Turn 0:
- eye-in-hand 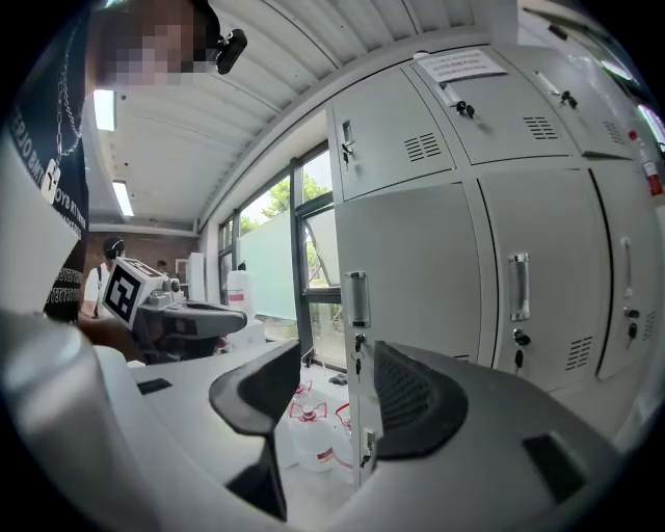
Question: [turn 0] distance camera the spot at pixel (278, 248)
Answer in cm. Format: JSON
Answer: {"result_cm": 182.8}

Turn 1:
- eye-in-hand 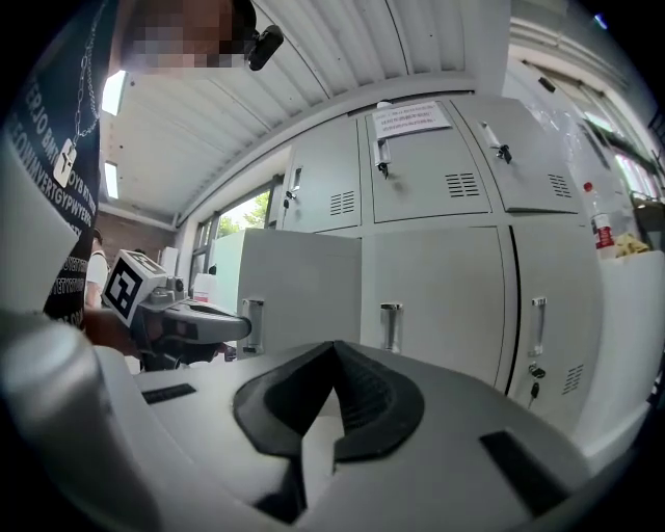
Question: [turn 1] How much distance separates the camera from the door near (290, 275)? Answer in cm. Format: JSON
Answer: {"result_cm": 32.1}

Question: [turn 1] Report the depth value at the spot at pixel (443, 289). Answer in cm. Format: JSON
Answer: {"result_cm": 26.2}

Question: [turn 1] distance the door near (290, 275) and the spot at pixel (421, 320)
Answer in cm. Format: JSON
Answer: {"result_cm": 27.7}

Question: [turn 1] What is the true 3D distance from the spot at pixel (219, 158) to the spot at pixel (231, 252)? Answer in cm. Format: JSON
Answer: {"result_cm": 137.1}

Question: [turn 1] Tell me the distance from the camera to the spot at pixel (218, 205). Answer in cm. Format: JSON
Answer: {"result_cm": 228.4}

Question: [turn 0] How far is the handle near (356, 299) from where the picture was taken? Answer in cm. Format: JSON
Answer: {"result_cm": 29.8}

